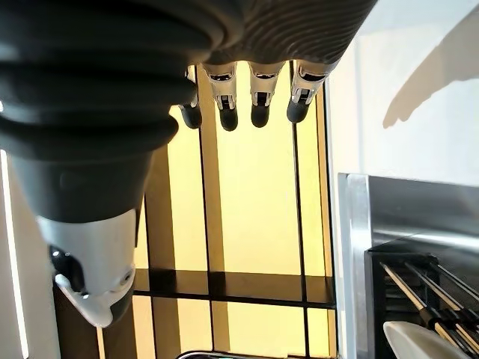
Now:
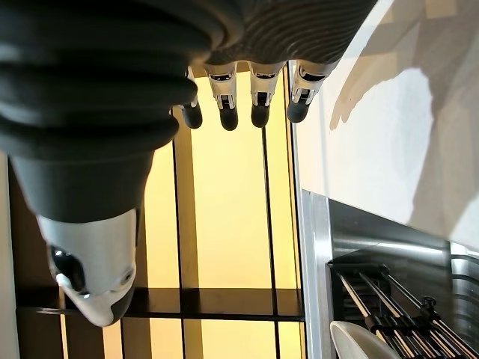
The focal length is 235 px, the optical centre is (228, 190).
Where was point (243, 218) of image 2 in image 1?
[270, 204]
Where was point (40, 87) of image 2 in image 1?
on the gripper
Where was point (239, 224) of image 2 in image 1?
[267, 210]
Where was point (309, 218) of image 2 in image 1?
[345, 204]
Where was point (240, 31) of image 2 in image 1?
on the gripper
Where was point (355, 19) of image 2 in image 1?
on the gripper
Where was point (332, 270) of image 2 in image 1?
[374, 258]
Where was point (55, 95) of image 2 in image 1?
on the gripper
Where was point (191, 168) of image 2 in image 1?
[218, 153]
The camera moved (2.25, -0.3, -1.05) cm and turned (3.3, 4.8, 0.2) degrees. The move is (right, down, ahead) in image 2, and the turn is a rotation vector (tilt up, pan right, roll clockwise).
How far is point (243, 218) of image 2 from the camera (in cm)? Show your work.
Match in image 1: (270, 204)
Lens distortion: small
With the camera's turn undone = (270, 204) rotated by (-3.3, -4.8, -0.2) degrees = (250, 217)
Disparity in x = 250 − 243 = 7 px, too small to triangulate
Estimated depth ≈ 74.5 cm
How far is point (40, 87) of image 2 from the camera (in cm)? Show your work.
Match in image 1: it moves with the camera, so can't triangulate
Estimated depth ≈ 4.5 cm
